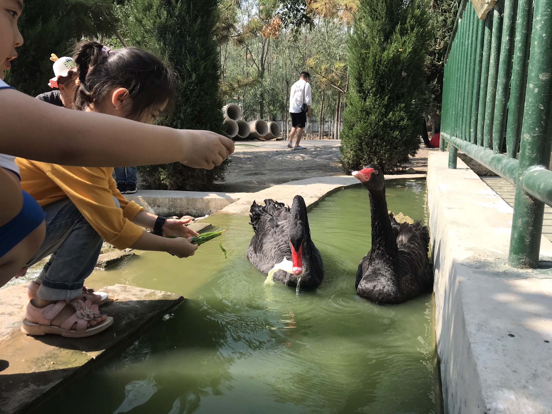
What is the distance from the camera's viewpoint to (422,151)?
1462cm

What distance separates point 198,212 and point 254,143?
11243 mm

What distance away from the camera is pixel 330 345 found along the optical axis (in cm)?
235

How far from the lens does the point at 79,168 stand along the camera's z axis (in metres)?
2.05

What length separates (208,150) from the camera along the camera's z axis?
1.31 metres

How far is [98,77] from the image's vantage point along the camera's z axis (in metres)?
2.13

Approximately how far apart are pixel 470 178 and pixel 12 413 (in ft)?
14.2

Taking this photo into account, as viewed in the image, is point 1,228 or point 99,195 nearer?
point 1,228

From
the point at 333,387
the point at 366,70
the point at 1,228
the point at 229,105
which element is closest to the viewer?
the point at 1,228

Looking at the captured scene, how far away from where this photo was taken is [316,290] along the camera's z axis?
3.29 m

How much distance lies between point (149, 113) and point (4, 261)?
41.1 inches

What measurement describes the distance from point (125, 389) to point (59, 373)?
11.7 inches

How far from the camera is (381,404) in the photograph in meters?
1.82

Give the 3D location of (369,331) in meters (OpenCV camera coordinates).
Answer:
(0.56, 0.75, 2.55)

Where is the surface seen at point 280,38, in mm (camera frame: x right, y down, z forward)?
(314, -11177, 28172)

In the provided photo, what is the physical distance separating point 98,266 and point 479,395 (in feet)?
10.3

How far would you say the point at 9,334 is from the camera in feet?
7.13

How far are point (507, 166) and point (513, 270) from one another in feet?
1.76

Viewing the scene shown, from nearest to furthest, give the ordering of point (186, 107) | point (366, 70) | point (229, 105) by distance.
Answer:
1. point (186, 107)
2. point (366, 70)
3. point (229, 105)

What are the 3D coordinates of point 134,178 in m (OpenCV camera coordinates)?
(-2.18, -0.44, 6.55)

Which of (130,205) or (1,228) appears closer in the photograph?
(1,228)

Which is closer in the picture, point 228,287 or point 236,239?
point 228,287

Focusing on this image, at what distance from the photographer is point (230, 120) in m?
17.7
